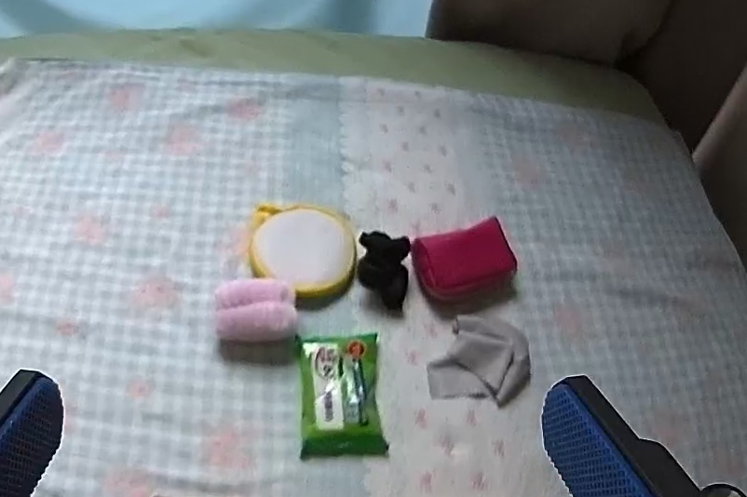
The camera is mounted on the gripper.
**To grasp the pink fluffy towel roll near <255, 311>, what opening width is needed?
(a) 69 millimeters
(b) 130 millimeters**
a

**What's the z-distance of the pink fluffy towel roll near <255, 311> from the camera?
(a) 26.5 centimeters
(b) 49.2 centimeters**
b

